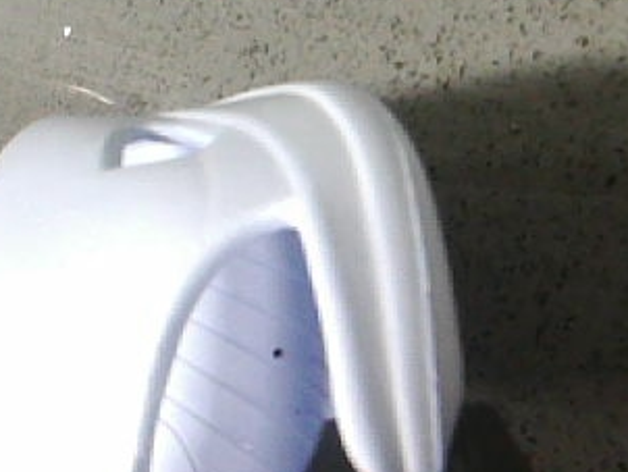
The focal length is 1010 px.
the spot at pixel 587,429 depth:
19.3 cm.
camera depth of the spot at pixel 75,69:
45.1 cm.
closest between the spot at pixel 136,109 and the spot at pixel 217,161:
The spot at pixel 217,161.
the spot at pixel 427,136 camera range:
24.7 cm.
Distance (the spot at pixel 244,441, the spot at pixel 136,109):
23.9 cm.
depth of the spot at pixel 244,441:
17.4 cm.
